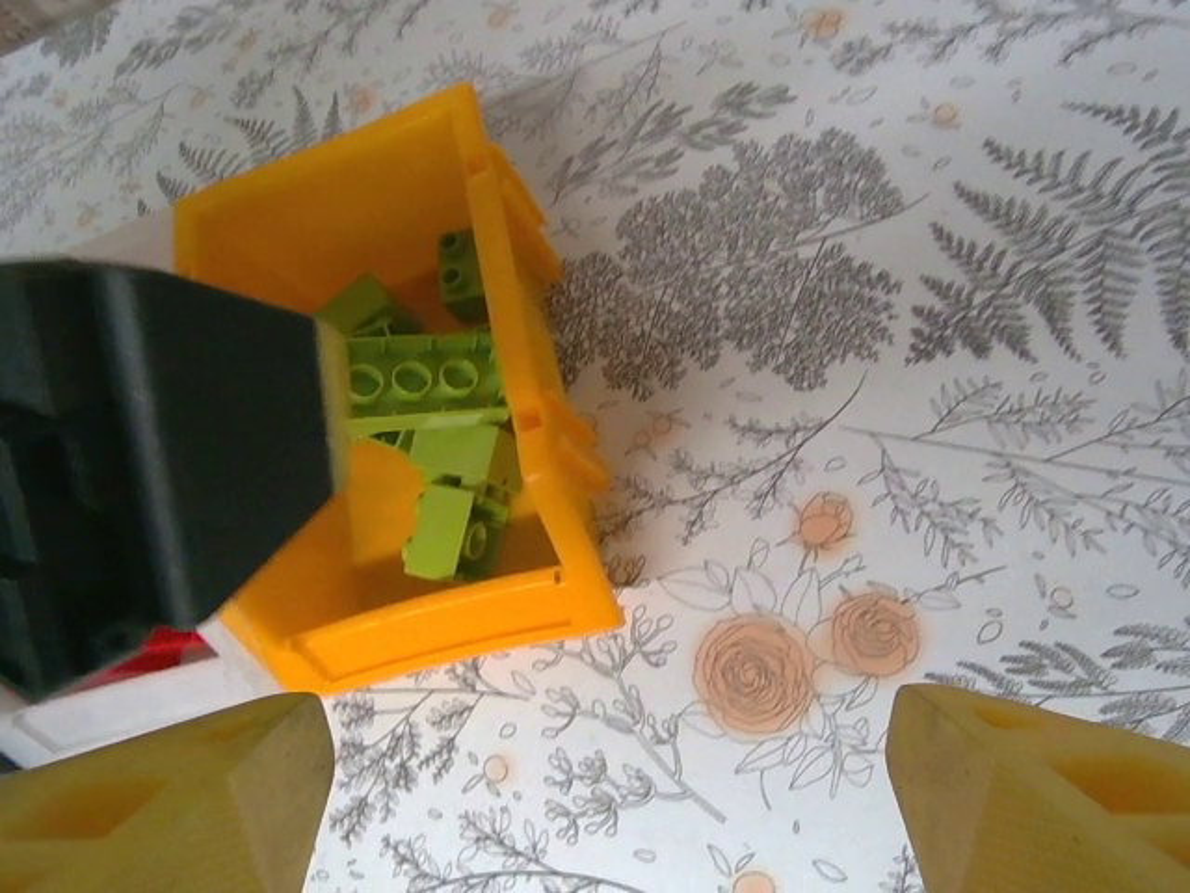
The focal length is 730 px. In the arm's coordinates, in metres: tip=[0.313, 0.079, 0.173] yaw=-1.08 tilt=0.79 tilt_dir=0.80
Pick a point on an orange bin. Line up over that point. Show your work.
Orange bin: at (449, 624)
Spot straight below the gripper: (747, 688)
Error right in the picture ~ -0.088 m
Error up in the picture ~ 0.022 m
Picture right, in the arm's axes = (cos(yaw), sin(yaw)) = (cos(-1.08), sin(-1.08)) = (0.471, -0.882)
Picture up, in the arm's axes = (-sin(yaw), cos(yaw)) = (0.882, 0.471)
Move = error right * picture right + error up * picture up = -0.088 * (0.471, -0.882) + 0.022 * (0.882, 0.471) = (-0.022, 0.088) m
Goal = tip + move = (0.313, 0.079) + (-0.022, 0.088) = (0.291, 0.167) m
Length of the move = sqrt((-0.022)**2 + 0.088**2) = 0.091 m
Lined up already (within 0.02 m)? 0.091 >= 0.02, so no
